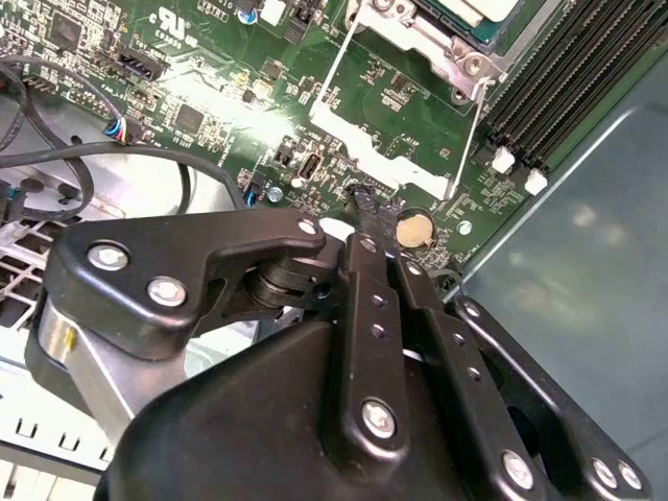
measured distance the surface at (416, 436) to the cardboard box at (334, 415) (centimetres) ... not in frame
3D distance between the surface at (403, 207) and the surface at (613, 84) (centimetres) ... 10.6
